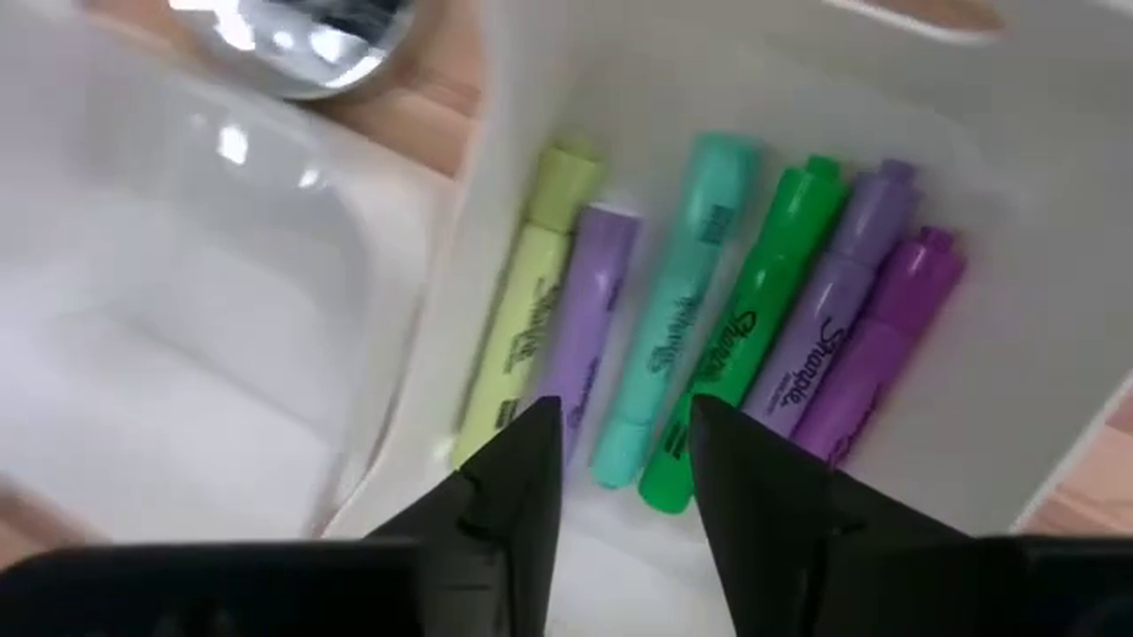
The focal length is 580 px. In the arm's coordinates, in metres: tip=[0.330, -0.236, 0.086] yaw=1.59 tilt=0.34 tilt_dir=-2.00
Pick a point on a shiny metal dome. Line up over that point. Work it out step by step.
Shiny metal dome: pixel (312, 36)
Spot straight below the gripper: (681, 334)
Error right in the image ≈ -0.120 m
Error up in the image ≈ 0.091 m
Image right, in the arm's axes = (cos(yaw), sin(yaw)) = (cos(1.59), sin(1.59)) = (-0.019, 1.000)
Image up, in the arm's axes = (-sin(yaw), cos(yaw)) = (-1.000, -0.019)
Move = error right · image right + error up · image up = -0.120 · (-0.019, 1.000) + 0.091 · (-1.000, -0.019) = (-0.089, -0.122) m
New position = tip + move = (0.330, -0.236) + (-0.089, -0.122) = (0.241, -0.358) m
Length of the move = √((-0.089)² + (-0.122)²) = 0.151 m
Lined up to begin with (within 0.02 m)? 0.151 ≥ 0.02, so no
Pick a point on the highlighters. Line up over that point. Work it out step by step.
Highlighters: pixel (746, 315)
Spot straight below the gripper: (681, 334)
Error right in the image ≈ 0.019 m
Error up in the image ≈ 0.006 m
Image right, in the arm's axes = (cos(yaw), sin(yaw)) = (cos(1.59), sin(1.59)) = (-0.019, 1.000)
Image up, in the arm's axes = (-sin(yaw), cos(yaw)) = (-1.000, -0.019)
Move = error right · image right + error up · image up = 0.019 · (-0.019, 1.000) + 0.006 · (-1.000, -0.019) = (-0.006, 0.019) m
New position = tip + move = (0.330, -0.236) + (-0.006, 0.019) = (0.324, -0.217) m
Length of the move = √((-0.006)² + 0.019²) = 0.01992 m
Lined up to begin with (within 0.02 m)? 0.01992 < 0.02, so yes
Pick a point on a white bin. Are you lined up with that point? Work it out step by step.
White bin: pixel (195, 303)
Spot straight below the gripper: (681, 334)
Error right in the image ≈ -0.204 m
Error up in the image ≈ -0.004 m
Image right, in the arm's axes = (cos(yaw), sin(yaw)) = (cos(1.59), sin(1.59)) = (-0.019, 1.000)
Image up, in the arm's axes = (-sin(yaw), cos(yaw)) = (-1.000, -0.019)
Move = error right · image right + error up · image up = -0.204 · (-0.019, 1.000) + (-0.004) · (-1.000, -0.019) = (0.008, -0.204) m
New position = tip + move = (0.330, -0.236) + (0.008, -0.204) = (0.338, -0.440) m
Length of the move = √(0.008² + (-0.204)²) = 0.204 m
Lined up (within 0.02 m)? 0.204 ≥ 0.02, so no
